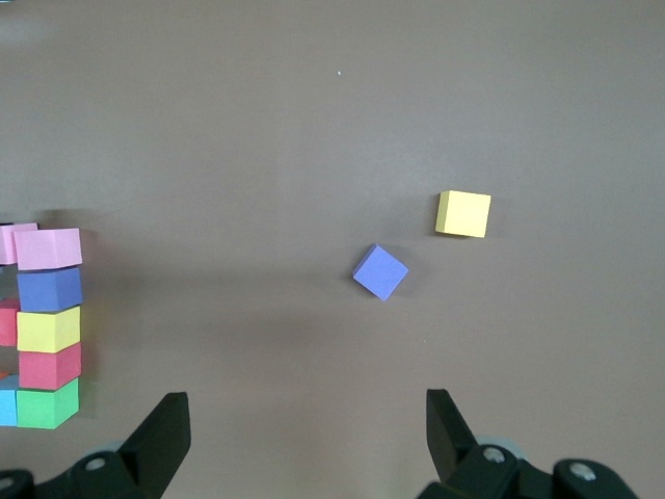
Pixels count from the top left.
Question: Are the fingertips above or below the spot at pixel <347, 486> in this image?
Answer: Above

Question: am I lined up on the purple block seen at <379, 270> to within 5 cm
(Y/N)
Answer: N

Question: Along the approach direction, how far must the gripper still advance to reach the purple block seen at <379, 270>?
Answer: Roughly 431 mm

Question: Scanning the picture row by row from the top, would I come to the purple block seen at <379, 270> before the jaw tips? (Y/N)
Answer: Y

